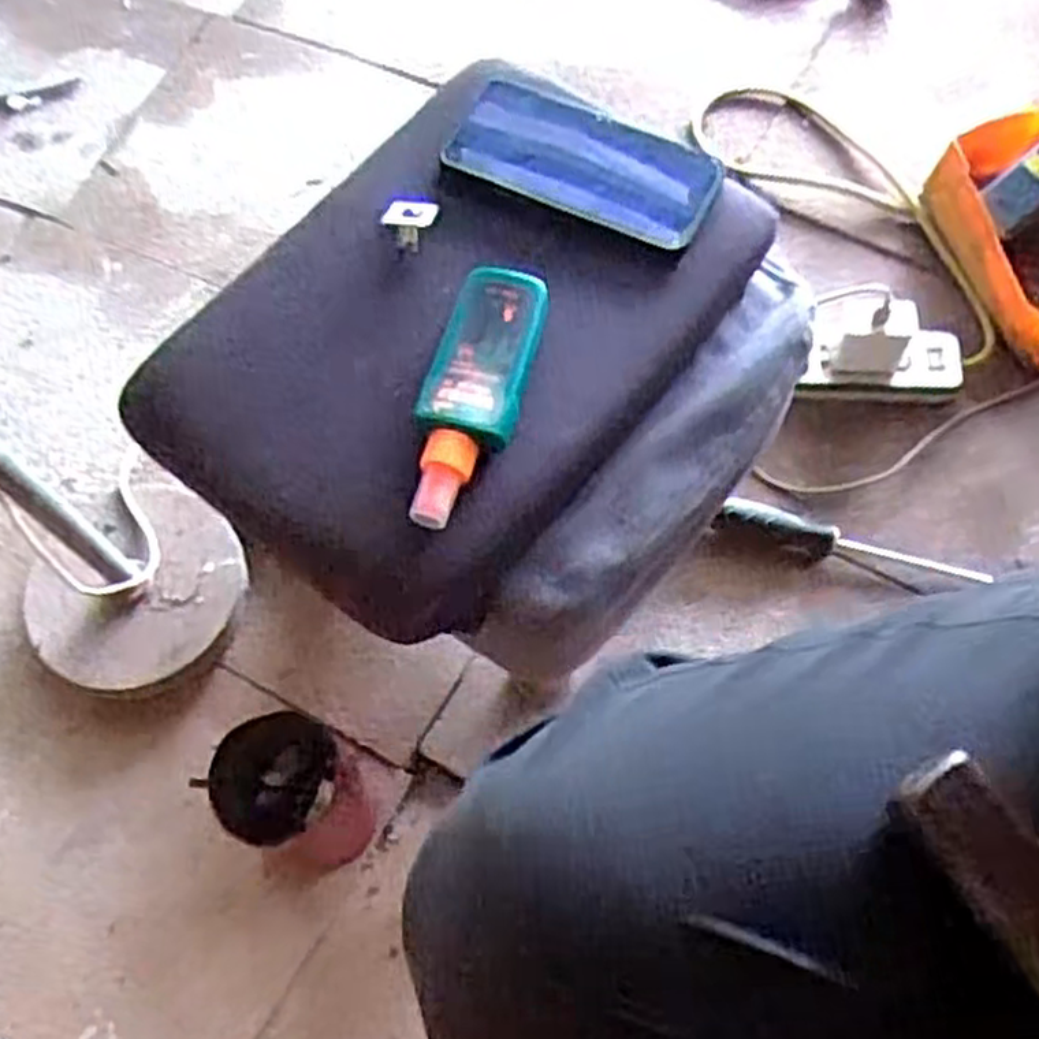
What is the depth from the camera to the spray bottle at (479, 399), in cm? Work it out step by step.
Opposite edges: (509, 268), (431, 530)
Physical size across the line of sight ≈ 14.9 cm
Size in pixels = √((509 − 431)² + (530 − 268)²) = 273 px
Focal length ≈ 1030 px
Distance from the camera = focal length × physical size ÷ size in pixels = 1030 × 14.9 ÷ 273 = 56.2 cm
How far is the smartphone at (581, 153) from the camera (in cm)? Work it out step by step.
Opposite edges: (465, 116), (709, 212)
Physical size across the line of sight ≈ 15.9 cm
Size in pixels = √((709 − 465)² + (212 − 116)²) = 262 px
Distance from the camera = focal length × physical size ÷ size in pixels = 1030 × 15.9 ÷ 262 = 62.5 cm
